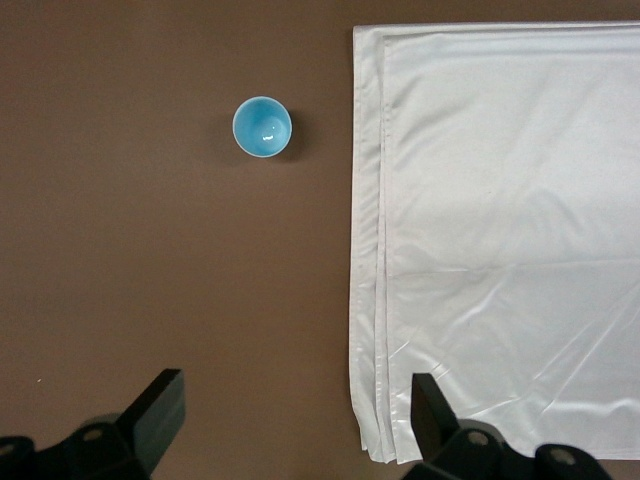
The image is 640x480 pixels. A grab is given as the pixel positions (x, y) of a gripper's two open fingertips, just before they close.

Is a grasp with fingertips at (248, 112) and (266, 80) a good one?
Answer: No

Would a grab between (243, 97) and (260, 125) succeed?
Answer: Yes

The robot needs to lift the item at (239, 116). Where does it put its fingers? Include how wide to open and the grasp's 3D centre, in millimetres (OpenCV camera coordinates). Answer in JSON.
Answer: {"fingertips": [[231, 140], [288, 105]], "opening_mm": 90, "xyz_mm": [-86, -165, 526]}

